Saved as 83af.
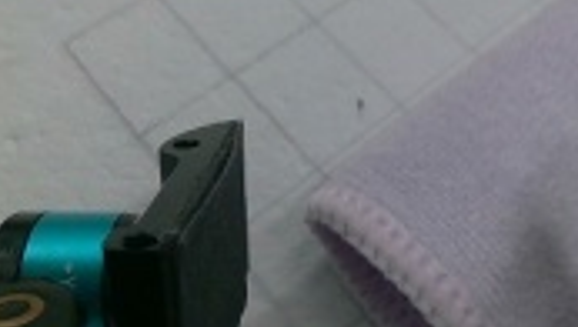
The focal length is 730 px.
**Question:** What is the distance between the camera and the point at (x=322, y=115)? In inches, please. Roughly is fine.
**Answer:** 5 inches

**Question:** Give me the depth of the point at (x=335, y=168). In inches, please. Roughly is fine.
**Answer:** 5 inches

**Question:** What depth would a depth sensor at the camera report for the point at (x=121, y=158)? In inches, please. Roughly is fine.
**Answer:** 5 inches

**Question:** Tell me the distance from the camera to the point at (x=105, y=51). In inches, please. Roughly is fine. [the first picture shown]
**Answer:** 5 inches

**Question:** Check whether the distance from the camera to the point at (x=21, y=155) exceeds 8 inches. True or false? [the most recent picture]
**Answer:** false

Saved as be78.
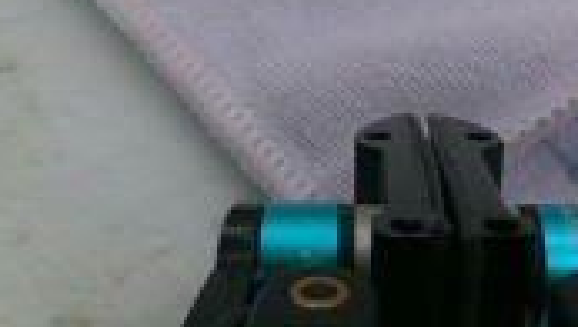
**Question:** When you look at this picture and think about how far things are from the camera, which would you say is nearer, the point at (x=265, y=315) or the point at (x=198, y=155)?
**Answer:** the point at (x=265, y=315)

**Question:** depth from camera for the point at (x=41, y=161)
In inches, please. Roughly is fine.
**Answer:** 5 inches

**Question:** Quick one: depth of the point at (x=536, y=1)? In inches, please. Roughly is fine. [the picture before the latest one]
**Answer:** 5 inches

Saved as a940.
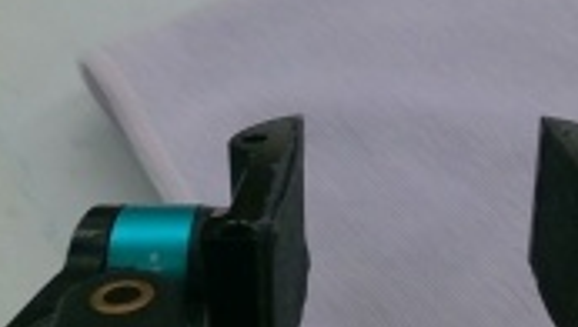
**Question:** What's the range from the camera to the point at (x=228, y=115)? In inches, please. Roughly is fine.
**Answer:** 8 inches

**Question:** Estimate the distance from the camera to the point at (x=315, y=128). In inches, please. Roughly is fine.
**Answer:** 8 inches

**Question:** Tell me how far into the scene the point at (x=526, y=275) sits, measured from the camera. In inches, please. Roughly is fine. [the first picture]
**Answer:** 4 inches

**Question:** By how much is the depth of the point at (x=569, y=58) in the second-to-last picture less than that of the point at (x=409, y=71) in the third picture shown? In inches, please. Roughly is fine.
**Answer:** 4 inches

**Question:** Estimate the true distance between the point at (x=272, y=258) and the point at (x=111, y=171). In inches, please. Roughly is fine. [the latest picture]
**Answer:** 5 inches

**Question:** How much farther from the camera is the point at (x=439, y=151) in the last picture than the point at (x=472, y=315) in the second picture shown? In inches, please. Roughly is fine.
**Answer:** 5 inches

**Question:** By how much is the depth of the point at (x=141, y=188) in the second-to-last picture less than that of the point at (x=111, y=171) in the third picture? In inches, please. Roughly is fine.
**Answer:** 3 inches

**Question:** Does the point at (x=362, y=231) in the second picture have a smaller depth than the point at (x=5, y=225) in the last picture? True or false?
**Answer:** true

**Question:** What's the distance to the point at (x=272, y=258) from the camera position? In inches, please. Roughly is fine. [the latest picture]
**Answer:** 3 inches

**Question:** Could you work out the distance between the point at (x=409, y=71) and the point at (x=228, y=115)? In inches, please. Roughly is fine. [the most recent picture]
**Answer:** 2 inches

